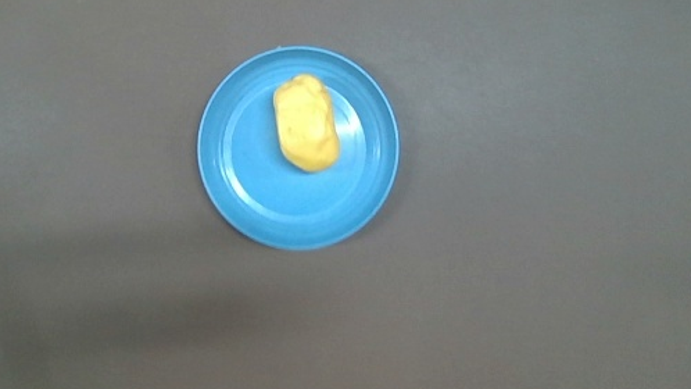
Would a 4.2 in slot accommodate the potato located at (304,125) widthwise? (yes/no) Yes.
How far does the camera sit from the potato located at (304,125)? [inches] About 19.9 in.
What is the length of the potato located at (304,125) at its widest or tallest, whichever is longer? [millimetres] About 93 mm.
